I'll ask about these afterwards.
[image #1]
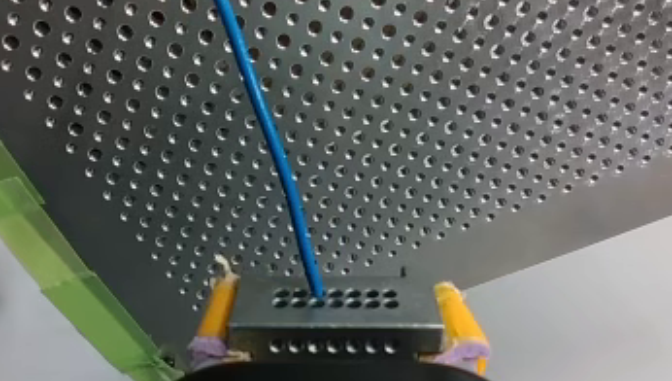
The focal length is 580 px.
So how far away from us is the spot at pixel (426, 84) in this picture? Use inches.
Approximately 15.0 inches.
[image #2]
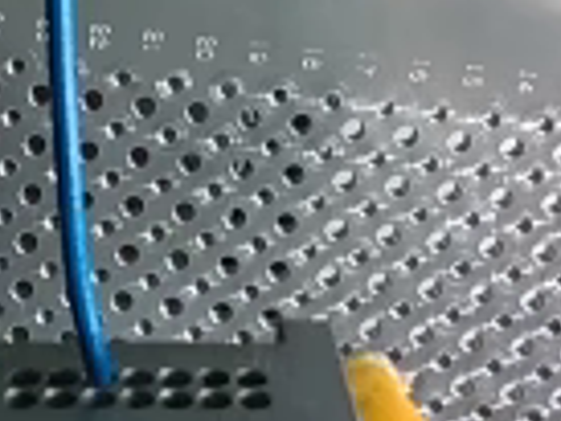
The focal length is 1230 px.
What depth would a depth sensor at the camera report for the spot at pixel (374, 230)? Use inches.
Approximately 19.1 inches.
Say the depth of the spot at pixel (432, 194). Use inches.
Approximately 19.0 inches.
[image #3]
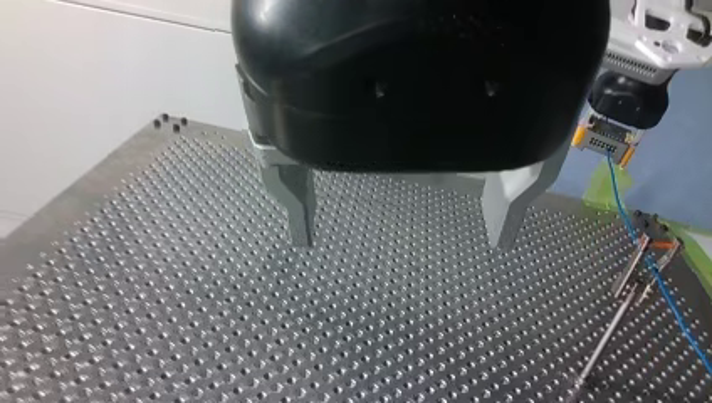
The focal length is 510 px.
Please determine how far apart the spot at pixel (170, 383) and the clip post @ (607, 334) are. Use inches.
Approximately 14.8 inches.
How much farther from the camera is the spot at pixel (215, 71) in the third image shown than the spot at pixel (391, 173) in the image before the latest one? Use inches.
30.6 inches.
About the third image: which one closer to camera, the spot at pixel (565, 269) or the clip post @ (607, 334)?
The clip post @ (607, 334).
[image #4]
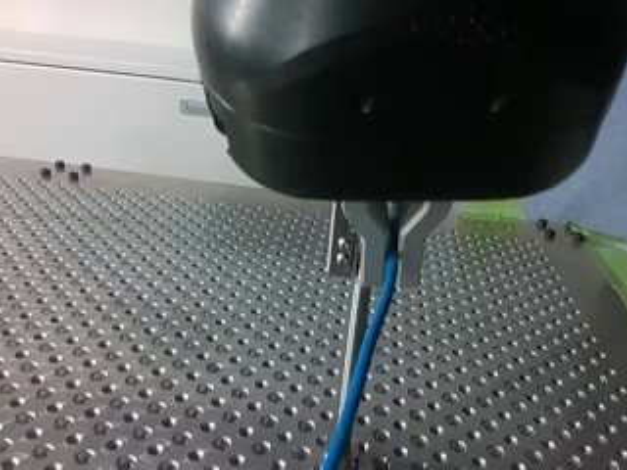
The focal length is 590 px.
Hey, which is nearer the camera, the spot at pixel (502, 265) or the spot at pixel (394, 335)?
The spot at pixel (394, 335).
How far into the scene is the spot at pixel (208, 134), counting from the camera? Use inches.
Approximately 44.1 inches.
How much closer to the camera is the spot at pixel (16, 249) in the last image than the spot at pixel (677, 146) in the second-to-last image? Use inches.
22.1 inches.
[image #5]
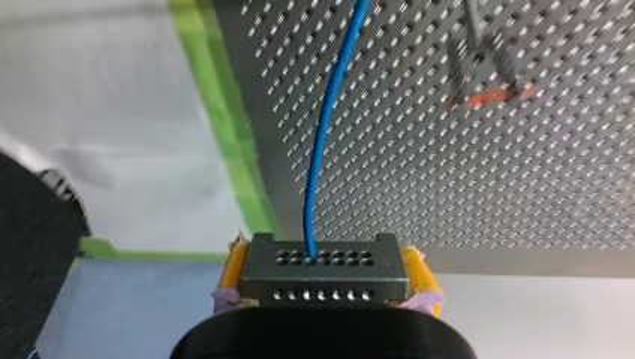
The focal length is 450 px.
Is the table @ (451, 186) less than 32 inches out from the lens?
Yes.
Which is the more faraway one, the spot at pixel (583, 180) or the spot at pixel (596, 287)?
The spot at pixel (596, 287).
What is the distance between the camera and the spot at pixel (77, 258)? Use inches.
Approximately 29.5 inches.
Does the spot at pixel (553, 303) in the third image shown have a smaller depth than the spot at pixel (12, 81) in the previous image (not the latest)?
Yes.
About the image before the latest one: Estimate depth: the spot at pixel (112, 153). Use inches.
Approximately 45.7 inches.
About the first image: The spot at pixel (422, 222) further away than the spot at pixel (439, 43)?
Yes.
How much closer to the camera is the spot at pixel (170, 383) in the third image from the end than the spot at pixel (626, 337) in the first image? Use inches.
6.2 inches.
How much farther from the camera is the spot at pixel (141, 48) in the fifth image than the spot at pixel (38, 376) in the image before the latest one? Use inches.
3.5 inches.
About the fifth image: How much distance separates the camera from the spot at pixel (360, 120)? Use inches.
Approximately 17.5 inches.
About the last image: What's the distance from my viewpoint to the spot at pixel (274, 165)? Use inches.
Approximately 19.9 inches.
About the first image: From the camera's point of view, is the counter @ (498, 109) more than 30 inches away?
No.
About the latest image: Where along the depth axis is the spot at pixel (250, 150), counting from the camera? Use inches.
Approximately 19.5 inches.
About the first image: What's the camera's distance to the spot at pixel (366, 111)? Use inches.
Approximately 15.1 inches.
